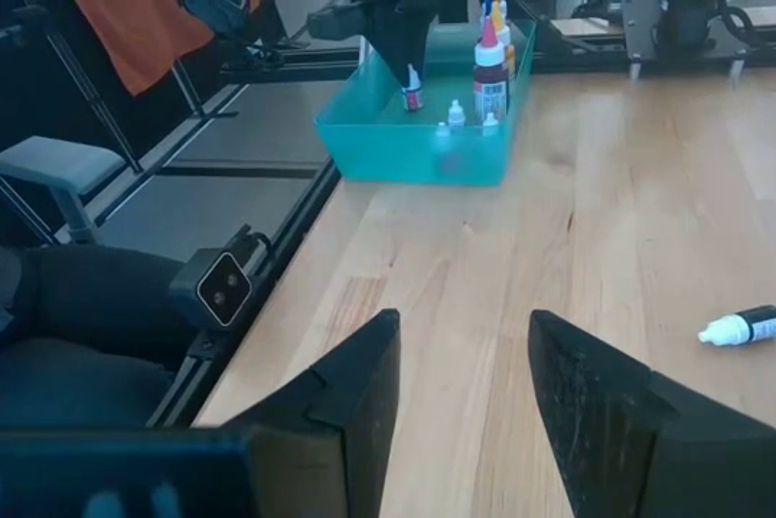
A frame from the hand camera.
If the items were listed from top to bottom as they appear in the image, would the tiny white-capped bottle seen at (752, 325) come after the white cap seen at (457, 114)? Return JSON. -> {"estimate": "yes"}
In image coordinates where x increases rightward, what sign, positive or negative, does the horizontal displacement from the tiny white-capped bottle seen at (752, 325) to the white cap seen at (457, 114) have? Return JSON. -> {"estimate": "negative"}
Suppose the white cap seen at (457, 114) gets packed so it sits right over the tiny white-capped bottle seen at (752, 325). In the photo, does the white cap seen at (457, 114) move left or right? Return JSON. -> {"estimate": "right"}
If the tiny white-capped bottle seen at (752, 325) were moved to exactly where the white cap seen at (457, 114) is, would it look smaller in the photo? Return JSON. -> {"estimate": "yes"}
